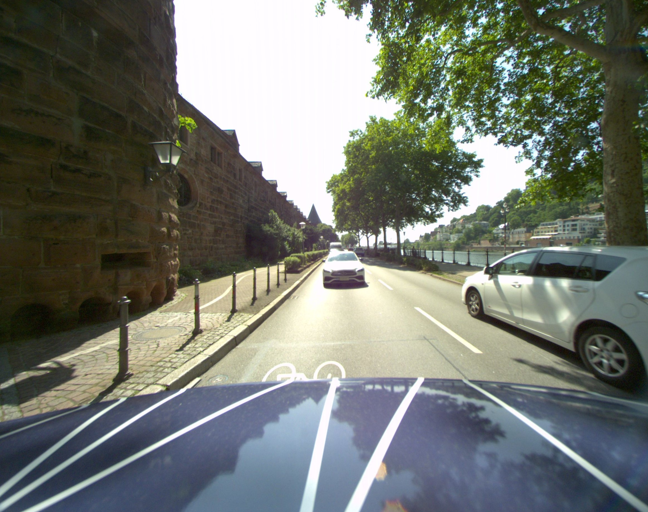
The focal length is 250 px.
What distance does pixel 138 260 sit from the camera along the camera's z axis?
5.77m

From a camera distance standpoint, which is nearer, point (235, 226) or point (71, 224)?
point (71, 224)

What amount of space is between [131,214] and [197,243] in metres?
9.17

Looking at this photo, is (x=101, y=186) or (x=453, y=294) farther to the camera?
(x=453, y=294)

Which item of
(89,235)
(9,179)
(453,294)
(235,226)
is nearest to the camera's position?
(9,179)

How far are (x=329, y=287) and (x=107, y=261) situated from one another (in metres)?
7.62

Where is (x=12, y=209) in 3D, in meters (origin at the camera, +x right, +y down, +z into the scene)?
(-4.56, -0.69, 3.93)

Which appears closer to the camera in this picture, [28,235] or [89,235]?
[28,235]

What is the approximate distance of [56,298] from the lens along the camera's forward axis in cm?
432

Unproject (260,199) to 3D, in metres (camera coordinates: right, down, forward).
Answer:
(-6.32, -5.69, 25.89)

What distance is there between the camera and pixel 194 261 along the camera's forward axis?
13.9m

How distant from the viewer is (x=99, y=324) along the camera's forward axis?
5.02m

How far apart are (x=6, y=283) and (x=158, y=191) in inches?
124

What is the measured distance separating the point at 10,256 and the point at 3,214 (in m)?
0.61

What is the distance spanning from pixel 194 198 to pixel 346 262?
8.98 metres

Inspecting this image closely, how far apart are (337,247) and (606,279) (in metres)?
37.8

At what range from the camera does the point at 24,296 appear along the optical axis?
13.3ft

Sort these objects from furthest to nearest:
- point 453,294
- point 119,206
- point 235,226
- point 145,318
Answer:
point 235,226 → point 453,294 → point 145,318 → point 119,206

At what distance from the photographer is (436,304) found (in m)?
7.91

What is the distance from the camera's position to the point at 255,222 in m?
24.1

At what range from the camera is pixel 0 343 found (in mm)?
3878

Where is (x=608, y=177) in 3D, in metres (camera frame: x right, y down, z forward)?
(6.85, -1.89, 5.72)

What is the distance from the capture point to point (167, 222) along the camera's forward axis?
6.73 meters
